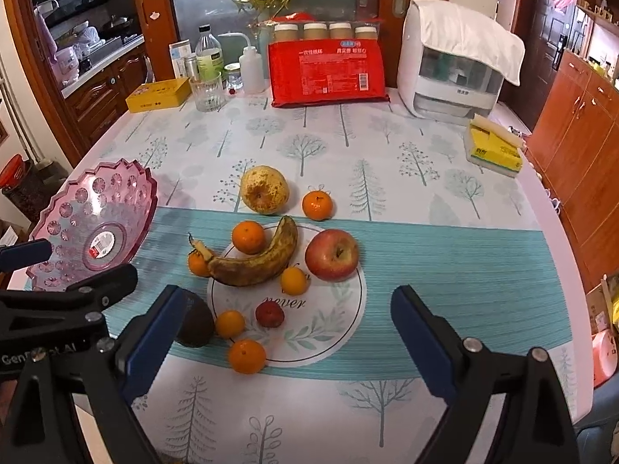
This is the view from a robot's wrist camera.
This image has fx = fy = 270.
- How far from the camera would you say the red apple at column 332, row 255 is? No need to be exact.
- 31 centimeters
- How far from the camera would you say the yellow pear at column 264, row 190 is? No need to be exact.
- 37 centimeters
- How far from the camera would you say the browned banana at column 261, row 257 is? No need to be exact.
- 33 centimeters
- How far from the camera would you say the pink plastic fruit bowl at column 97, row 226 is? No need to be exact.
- 40 centimeters
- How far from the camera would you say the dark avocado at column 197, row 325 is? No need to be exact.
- 26 centimeters
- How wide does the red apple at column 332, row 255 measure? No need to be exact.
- 7 centimeters
